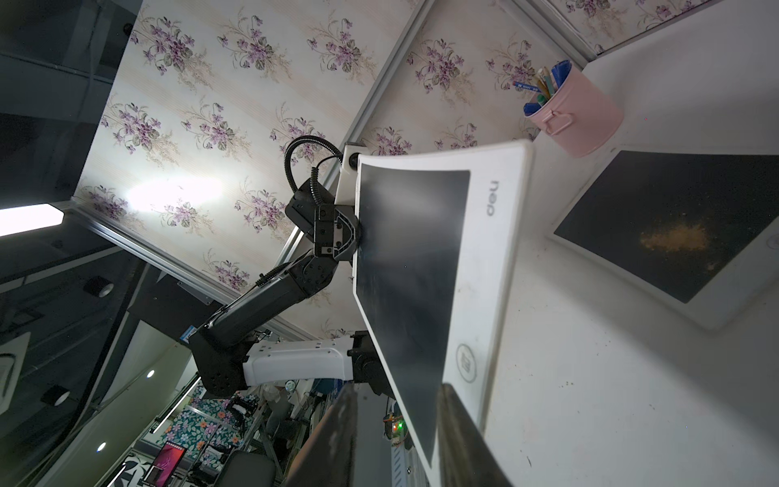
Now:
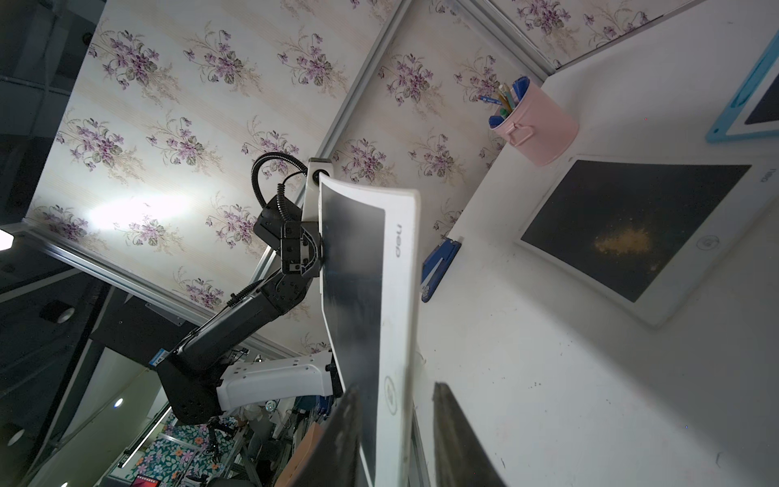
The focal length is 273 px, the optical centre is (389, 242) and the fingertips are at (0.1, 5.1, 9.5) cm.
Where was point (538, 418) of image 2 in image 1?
[569, 418]
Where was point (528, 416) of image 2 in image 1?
[558, 415]
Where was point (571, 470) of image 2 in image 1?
[605, 473]
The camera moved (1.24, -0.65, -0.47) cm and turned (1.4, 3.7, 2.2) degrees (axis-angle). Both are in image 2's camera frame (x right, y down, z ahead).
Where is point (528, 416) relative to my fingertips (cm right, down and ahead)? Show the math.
In image 1: (558, 415)
Lens distortion: small
With the camera's turn undone = (558, 415) rotated by (-1.4, -3.7, -2.2) degrees = (543, 412)
Parallax in x = 543 - 528 = 15 px
Pixels from centre = 543 - 389 = 154 px
Depth = (focal length × move right - pixels from centre × move ahead) / parallax = (273 × 1.24 - 154 × (-0.47)) / 15 = (338.52 - (-72.38)) / 15 = 410.9 / 15 = 27.4 cm
Right of the camera ≈ 13.9 cm
Down from the camera ≈ 16.3 cm
Offset = (right, down, depth) - fingertips = (13.9, 16.3, 27.4) - (0.1, 5.1, 9.5) = (13.8, 11.2, 17.9) cm
Between the fingers? no
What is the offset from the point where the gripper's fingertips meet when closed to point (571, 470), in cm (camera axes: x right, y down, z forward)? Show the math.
In image 1: (605, 473)
Lens distortion: small
With the camera's turn undone = (605, 473) rotated by (-1.4, -3.7, -2.2) degrees = (590, 465)
Parallax in x = 590 - 571 = 19 px
Pixels from centre = 590 - 389 = 201 px
Depth = (focal length × move right - pixels from centre × move ahead) / parallax = (273 × 1.24 - 201 × (-0.47)) / 19 = (338.52 - (-94.47)) / 19 = 432.99 / 19 = 22.8 cm
Right of the camera ≈ 15.1 cm
Down from the camera ≈ 17.8 cm
Offset = (right, down, depth) - fingertips = (15.1, 17.8, 22.8) - (0.1, 5.1, 9.5) = (15.0, 12.7, 13.3) cm
Between the fingers? no
